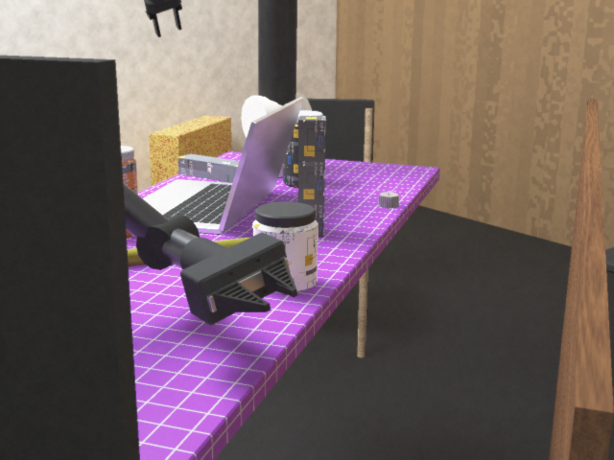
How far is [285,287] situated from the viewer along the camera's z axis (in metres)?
0.81

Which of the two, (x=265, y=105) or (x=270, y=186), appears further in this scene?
(x=265, y=105)

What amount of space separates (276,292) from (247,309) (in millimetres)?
259

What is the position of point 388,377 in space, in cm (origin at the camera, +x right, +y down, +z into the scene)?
(27.1, 49.2, 268.2)

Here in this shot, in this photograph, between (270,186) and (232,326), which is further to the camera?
(270,186)

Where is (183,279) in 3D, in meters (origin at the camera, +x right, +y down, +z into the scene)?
(-0.127, 0.051, 0.831)

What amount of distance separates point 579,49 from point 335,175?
2.55m

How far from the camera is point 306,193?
4.197 ft

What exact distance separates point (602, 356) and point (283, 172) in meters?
1.17

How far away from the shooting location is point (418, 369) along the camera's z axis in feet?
8.98

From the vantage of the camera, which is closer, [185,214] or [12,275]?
[12,275]

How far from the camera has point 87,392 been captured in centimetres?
55.2

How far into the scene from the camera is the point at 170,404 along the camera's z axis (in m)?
0.78

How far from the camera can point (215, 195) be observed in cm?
150.7

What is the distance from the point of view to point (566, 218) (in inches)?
159.38

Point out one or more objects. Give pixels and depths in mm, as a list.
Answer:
- laptop [247, 181]: 1333 mm
- box [207, 168]: 1680 mm

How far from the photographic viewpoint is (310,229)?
3.413 feet

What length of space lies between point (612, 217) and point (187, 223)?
10.817 feet
